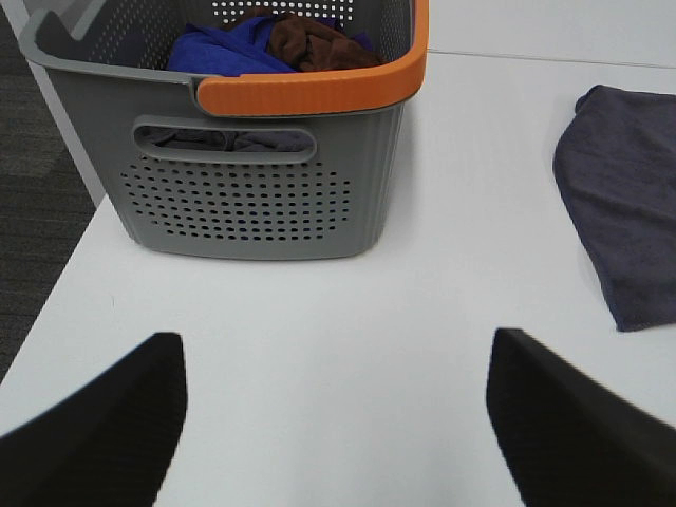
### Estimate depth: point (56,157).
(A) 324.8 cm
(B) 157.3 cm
(B) 157.3 cm

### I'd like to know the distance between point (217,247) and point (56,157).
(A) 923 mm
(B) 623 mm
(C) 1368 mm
(C) 1368 mm

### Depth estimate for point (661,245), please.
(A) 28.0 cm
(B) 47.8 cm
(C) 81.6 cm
(B) 47.8 cm

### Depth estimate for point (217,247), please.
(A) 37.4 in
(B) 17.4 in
(B) 17.4 in

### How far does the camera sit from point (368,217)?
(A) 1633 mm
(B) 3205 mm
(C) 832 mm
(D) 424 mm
(D) 424 mm

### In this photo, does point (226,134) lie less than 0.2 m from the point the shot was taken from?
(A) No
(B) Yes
(A) No

